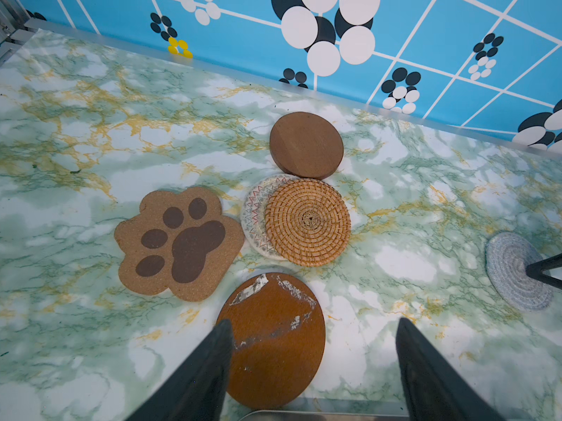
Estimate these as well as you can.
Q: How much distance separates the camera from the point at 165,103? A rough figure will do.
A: I'd say 35 cm.
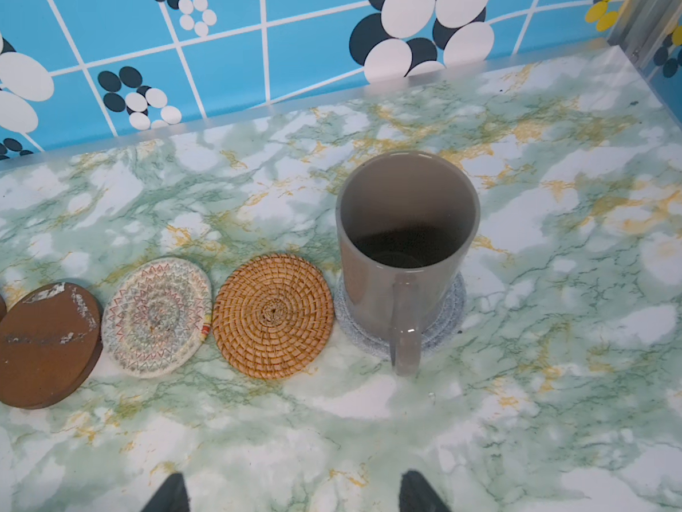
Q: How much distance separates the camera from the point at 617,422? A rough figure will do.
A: I'd say 28 cm.
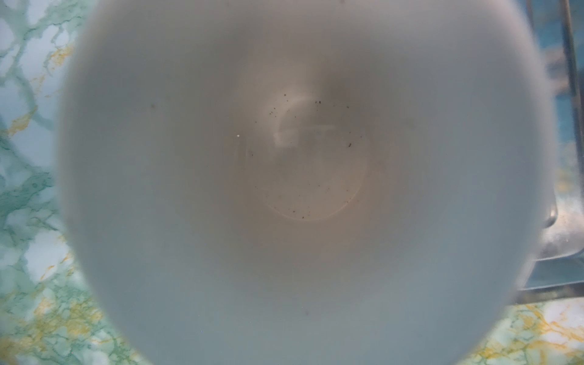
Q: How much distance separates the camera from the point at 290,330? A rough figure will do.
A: I'd say 7 cm.
